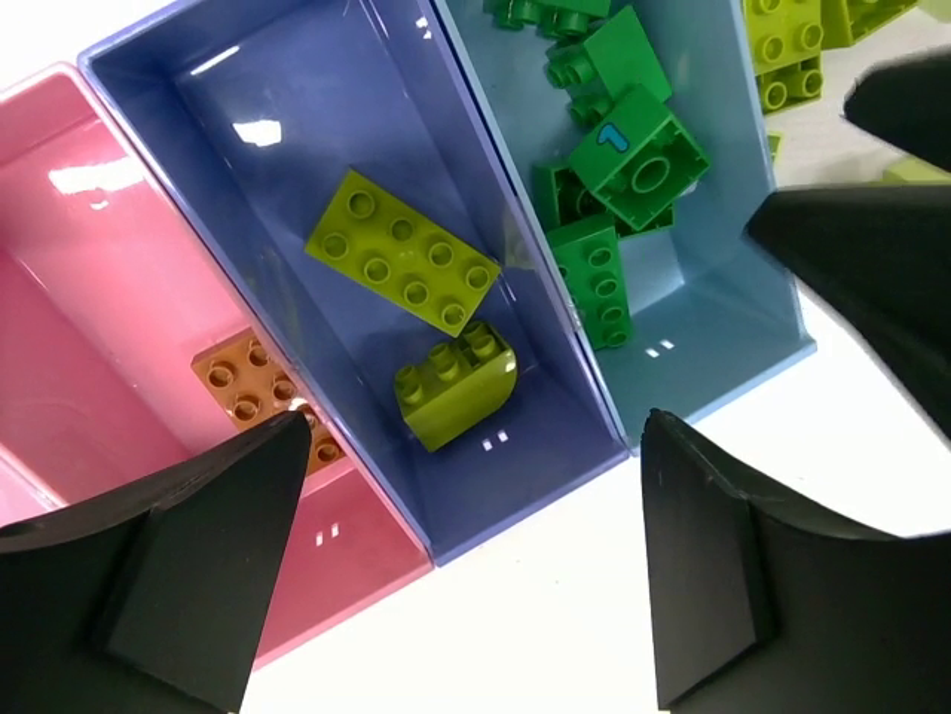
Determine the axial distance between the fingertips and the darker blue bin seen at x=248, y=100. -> 104 mm
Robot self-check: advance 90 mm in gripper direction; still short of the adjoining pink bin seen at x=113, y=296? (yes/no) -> no
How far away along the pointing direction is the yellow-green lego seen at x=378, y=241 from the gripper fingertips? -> 76 mm
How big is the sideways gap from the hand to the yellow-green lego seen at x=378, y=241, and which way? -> left 28 mm
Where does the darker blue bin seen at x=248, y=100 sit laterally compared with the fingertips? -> left 69 mm
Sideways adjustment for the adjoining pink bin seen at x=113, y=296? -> left 121 mm
